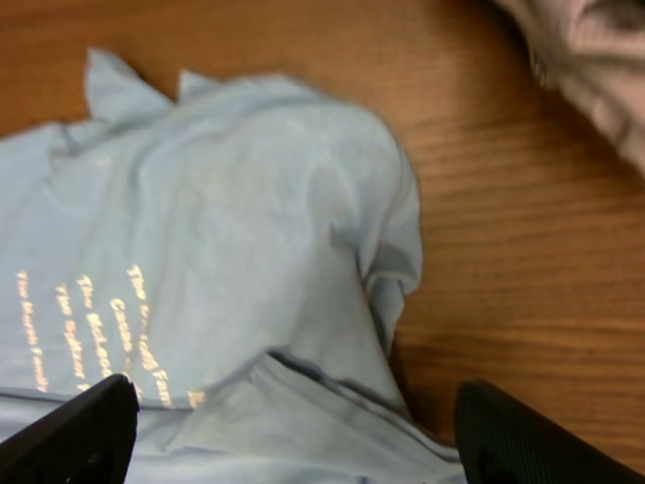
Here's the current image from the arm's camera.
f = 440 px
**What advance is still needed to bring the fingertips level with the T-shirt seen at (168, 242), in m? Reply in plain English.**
0.184 m forward.

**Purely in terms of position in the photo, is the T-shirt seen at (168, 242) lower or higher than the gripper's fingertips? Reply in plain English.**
The T-shirt seen at (168, 242) is higher in the photo.

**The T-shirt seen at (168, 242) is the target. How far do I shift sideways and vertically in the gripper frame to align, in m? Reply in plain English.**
The sideways and vertical offset from the gripper's axis to the T-shirt seen at (168, 242) is 0.083 m left and 0.048 m down.

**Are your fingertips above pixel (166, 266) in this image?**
No.

